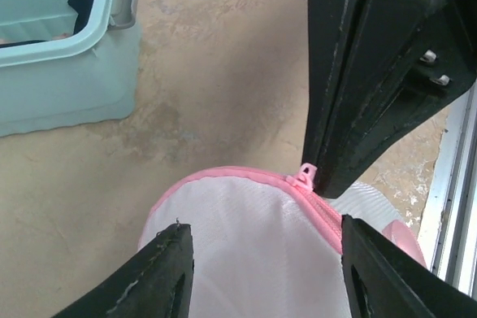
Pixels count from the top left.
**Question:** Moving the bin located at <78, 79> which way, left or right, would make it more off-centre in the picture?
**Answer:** left

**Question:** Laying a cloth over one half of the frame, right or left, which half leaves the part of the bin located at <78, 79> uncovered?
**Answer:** right

